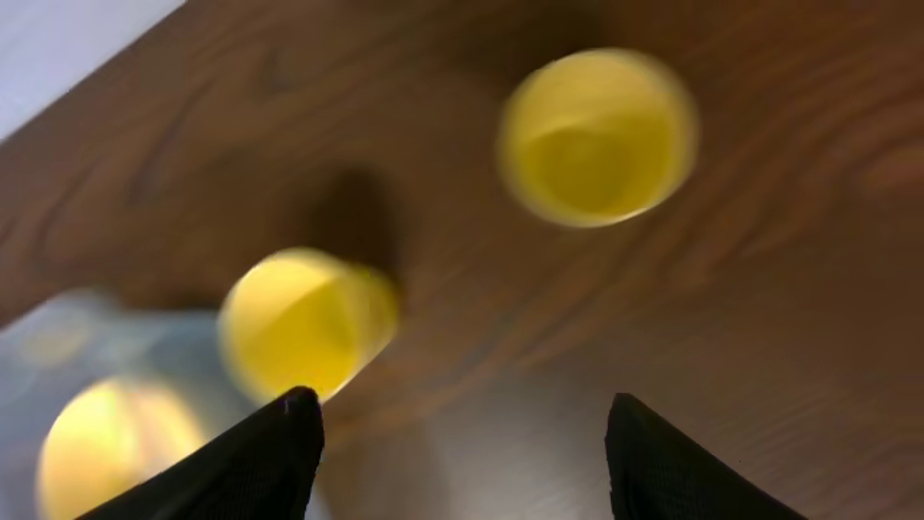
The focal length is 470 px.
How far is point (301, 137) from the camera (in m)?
0.325
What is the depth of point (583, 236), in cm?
28.4
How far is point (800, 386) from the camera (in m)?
0.258
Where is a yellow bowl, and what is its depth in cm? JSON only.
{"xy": [309, 309], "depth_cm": 28.3}
